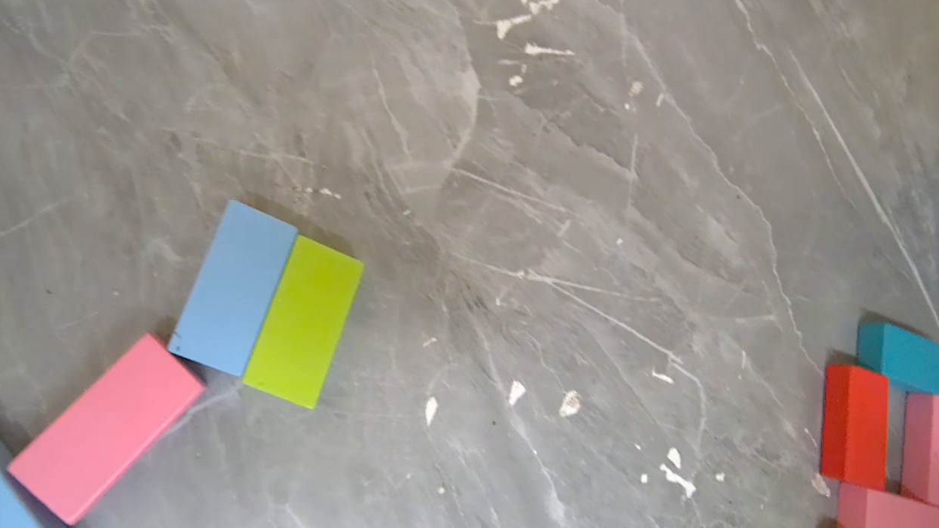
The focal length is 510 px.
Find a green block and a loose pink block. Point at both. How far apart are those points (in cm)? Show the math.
Green block: at (305, 320), depth ≈ 20.5 cm
Loose pink block: at (105, 427), depth ≈ 18.1 cm
Offset across the image ≈ 7.5 cm
Depth offset = 20.5 - 18.1 = 2.4 cm
Straight-line distance = sqrt(offset across the image^2 + depth offset^2) = sqrt(7.5^2 + 2.4^2) = 7.9 cm
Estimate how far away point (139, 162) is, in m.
0.208
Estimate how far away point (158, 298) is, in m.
0.205
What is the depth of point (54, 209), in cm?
19.7
